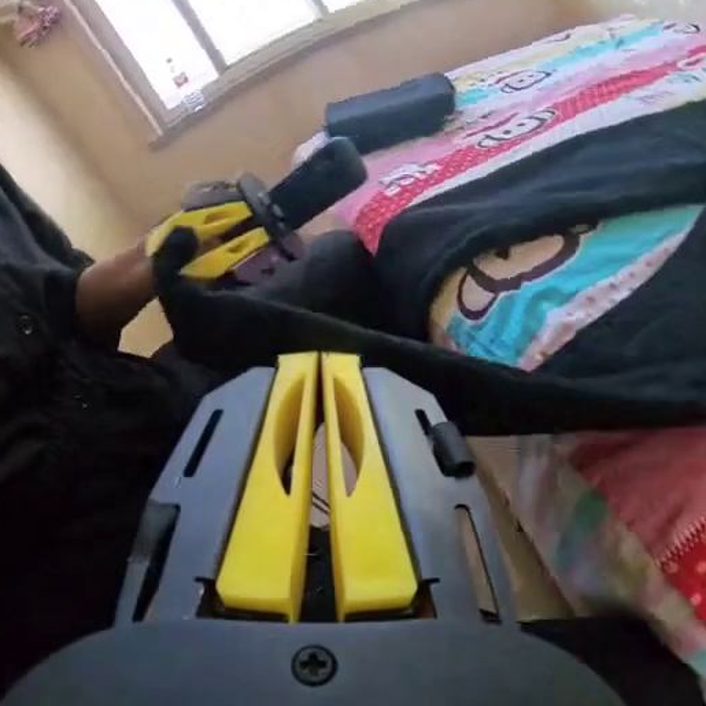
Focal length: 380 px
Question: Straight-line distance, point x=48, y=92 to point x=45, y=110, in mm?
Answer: approx. 91 mm

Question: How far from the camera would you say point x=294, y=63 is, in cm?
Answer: approx. 135.4 cm

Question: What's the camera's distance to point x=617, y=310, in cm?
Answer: approx. 30.9 cm

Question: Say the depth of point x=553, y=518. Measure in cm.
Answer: approx. 29.6 cm

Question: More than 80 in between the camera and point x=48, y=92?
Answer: no

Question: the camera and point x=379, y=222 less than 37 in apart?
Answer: yes

